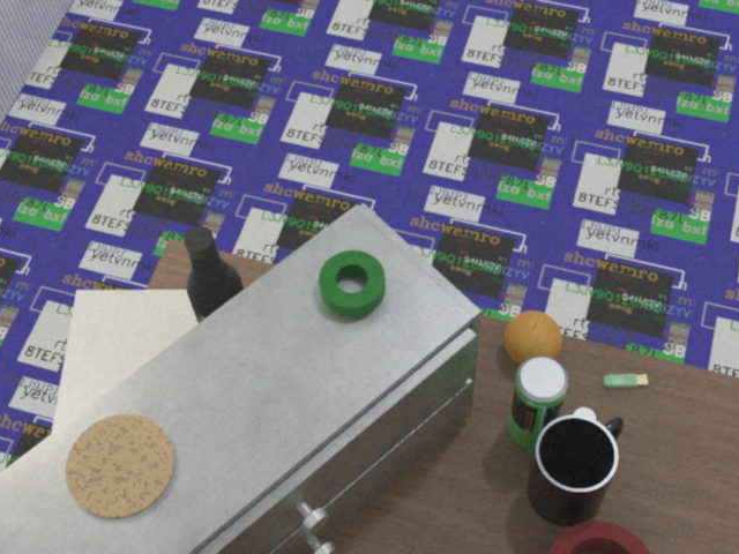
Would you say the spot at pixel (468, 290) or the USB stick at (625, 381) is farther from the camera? The spot at pixel (468, 290).
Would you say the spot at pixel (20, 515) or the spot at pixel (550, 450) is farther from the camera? The spot at pixel (550, 450).
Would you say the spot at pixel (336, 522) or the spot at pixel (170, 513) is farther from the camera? The spot at pixel (336, 522).
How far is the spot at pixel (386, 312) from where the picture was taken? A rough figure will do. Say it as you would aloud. One thousand eighty-nine millimetres.
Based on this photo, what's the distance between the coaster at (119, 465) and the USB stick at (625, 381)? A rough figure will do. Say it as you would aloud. Five hundred eighty-one millimetres.
